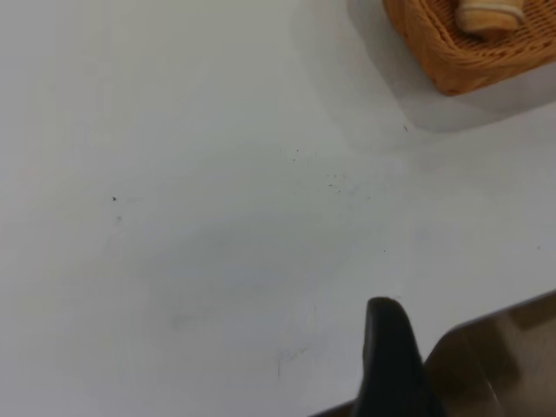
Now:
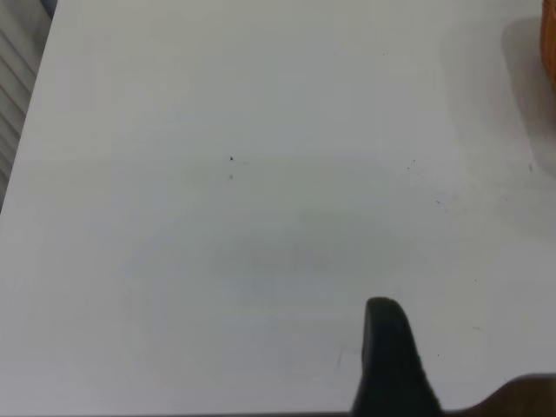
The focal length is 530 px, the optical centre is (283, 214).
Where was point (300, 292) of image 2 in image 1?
[222, 315]
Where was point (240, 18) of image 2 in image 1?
[81, 47]
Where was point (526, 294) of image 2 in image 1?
[432, 250]
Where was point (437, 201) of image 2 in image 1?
[330, 184]
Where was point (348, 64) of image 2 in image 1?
[207, 69]
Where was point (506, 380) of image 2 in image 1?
[437, 338]
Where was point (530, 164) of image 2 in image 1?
[404, 124]
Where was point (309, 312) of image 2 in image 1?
[237, 332]
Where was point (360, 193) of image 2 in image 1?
[255, 196]
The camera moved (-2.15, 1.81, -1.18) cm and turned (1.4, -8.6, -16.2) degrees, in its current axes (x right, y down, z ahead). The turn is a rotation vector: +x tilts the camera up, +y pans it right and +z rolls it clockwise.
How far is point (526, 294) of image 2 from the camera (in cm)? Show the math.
Match in image 1: (432, 250)
Lens distortion: small
With the camera's turn undone = (432, 250) rotated by (-1.4, 8.6, 16.2) degrees = (503, 319)
Shift in y = 319 - 294 = 25 px
Pixels from centre = 319 - 214 = 105 px
Depth = (focal length * move down - pixels from centre * move ahead) / shift = (530 * 1.81 - 105 * (-1.18)) / 25 = (959.3 - (-123.9)) / 25 = 1083.2 / 25 = 43.3 cm
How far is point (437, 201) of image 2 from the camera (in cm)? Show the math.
Match in image 1: (330, 184)
Lens distortion: small
With the camera's turn undone = (330, 184) rotated by (-1.4, 8.6, 16.2) degrees = (416, 222)
Shift in x = 416 - 437 = -21 px
Pixels from centre = 416 - 283 = 133 px
Depth = (focal length * move right - pixels from centre * move ahead) / shift = (530 * (-2.15) - 133 * (-1.18)) / (-21) = (-1139.5 - (-156.94)) / (-21) = -982.56 / (-21) = 46.8 cm
